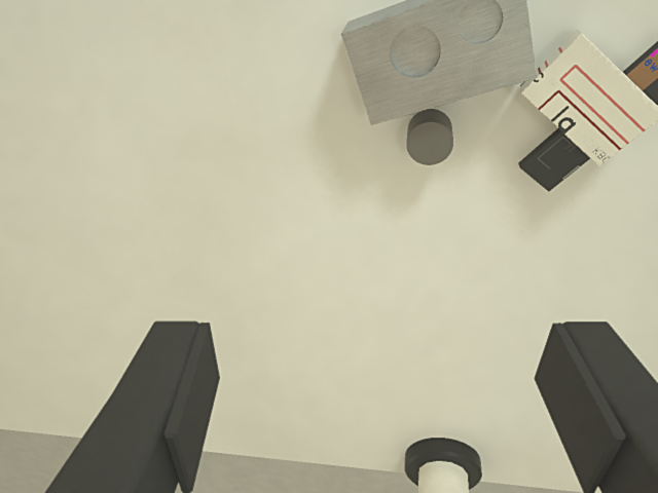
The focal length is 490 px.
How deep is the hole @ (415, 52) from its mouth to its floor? About 0.005 m.
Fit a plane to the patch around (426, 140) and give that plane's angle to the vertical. About 90 degrees.
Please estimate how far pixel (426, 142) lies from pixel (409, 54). About 0.061 m.
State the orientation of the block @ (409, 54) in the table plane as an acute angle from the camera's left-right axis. About 20 degrees.
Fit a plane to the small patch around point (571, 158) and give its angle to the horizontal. About 0 degrees.
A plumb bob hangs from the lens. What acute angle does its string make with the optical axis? About 37 degrees.
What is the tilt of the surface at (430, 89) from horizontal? About 0 degrees.
